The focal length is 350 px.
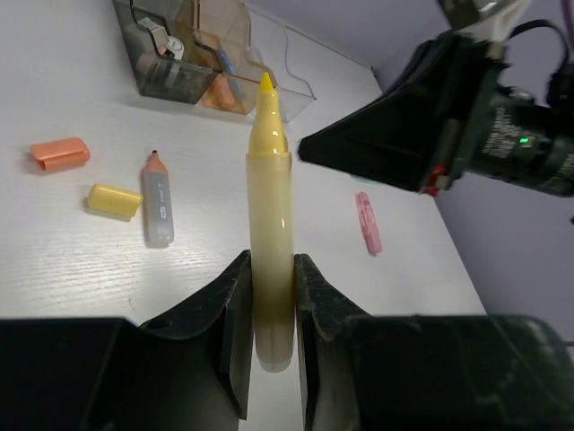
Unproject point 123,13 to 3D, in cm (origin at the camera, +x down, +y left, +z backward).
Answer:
(-24.2, 19.4, -40.5)

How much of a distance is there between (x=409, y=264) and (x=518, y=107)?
1.355ft

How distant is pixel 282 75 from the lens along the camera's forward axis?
22.34 inches

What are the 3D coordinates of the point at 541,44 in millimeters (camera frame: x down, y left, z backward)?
(-352, -504, -695)

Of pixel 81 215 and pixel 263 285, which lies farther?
pixel 81 215

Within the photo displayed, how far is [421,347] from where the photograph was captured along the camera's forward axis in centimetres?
3.3

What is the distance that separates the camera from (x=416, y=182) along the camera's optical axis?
0.226 meters

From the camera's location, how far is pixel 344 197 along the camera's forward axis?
563 millimetres

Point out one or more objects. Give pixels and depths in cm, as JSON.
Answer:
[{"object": "yellow cap", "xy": [114, 200], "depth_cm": 30.3}, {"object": "pink marker", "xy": [368, 222], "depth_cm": 56.0}, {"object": "uncapped yellow marker", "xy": [270, 224], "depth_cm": 11.4}, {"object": "orange cap", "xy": [59, 153], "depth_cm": 29.0}]

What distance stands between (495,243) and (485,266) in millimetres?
54

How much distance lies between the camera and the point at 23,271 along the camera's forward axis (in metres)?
0.252

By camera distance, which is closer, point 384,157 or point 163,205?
point 384,157

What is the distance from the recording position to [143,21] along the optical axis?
40.6 cm

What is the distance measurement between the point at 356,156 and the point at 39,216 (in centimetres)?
24.9

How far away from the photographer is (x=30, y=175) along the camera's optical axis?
283mm

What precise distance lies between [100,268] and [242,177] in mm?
203

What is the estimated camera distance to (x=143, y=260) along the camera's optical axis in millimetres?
313

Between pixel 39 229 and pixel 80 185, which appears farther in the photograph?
pixel 80 185
